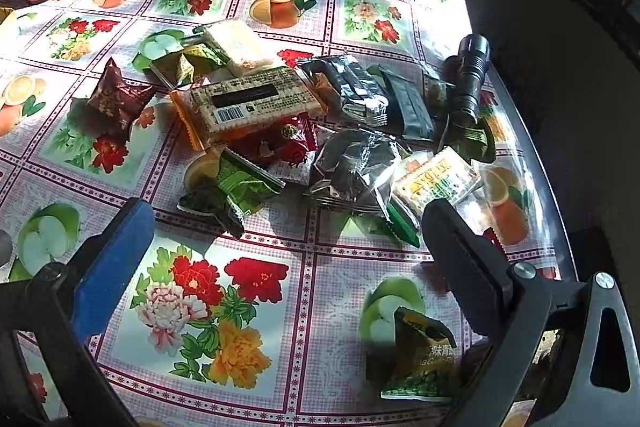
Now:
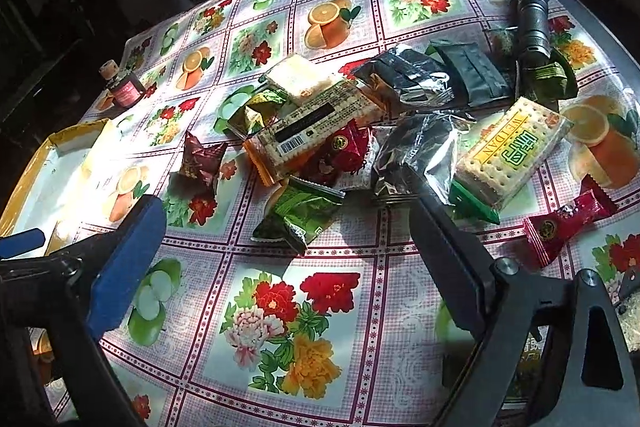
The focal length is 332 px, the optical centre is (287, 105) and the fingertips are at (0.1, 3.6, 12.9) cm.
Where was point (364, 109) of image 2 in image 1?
[307, 104]
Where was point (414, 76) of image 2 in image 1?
[361, 92]
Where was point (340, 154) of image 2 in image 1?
[289, 143]
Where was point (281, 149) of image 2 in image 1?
[218, 116]
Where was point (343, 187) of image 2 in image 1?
[280, 176]
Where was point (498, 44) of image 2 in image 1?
[434, 93]
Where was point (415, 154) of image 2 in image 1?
[364, 167]
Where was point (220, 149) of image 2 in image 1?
[146, 92]
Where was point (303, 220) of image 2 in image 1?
[238, 200]
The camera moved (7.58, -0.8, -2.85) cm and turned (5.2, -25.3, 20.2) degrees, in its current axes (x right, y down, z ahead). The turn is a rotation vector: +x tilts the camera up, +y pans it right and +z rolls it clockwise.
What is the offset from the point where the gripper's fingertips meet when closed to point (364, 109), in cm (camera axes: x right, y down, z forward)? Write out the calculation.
Match in image 1: (307, 104)
Lens distortion: small
Without the rotation = (307, 104) rotated by (-5.2, 25.3, -20.2) degrees = (470, 100)
Shift in x = 470 − 364 = 106 px
Pixels from centre = 470 − 287 = 183 px
Depth = (focal length × move right − pixels from centre × move ahead) ÷ shift = (332 × 7.58 − 183 × (-2.85)) ÷ 106 = (2516.56 − (-521.55)) ÷ 106 = 3038.11 ÷ 106 = 28.7 cm
Right of the camera ≈ 6.8 cm
Down from the camera ≈ 0.4 cm
Offset = (right, down, depth) − fingertips = (6.8, 0.4, 28.7) − (0.1, 3.6, 12.9) = (6.7, -3.2, 15.8) cm
Between the fingers? no
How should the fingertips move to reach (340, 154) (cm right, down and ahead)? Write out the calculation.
Match in image 1: (289, 143)
Lens distortion: small
Without the rotation = (289, 143) rotated by (-5.2, 25.3, -20.2) degrees = (466, 148)
Shift in x = 466 − 340 = 126 px
Pixels from centre = 466 − 287 = 179 px
Depth = (focal length × move right − pixels from centre × move ahead) ÷ shift = (332 × 7.58 − 179 × (-2.85)) ÷ 126 = (2516.56 − (-510.15)) ÷ 126 = 3026.71 ÷ 126 = 24.0 cm
Right of the camera = (x − centre x) × depth ÷ focal length = (340 − 287) × 24.0 ÷ 332 = 3.8 cm
Down from the camera = (y − centre y) × depth ÷ focal length = (154 − 105) × 24.0 ÷ 332 = 3.5 cm
Offset = (right, down, depth) − fingertips = (3.8, 3.5, 24.0) − (0.1, 3.6, 12.9) = (3.7, -0.1, 11.1) cm
Between the fingers? no
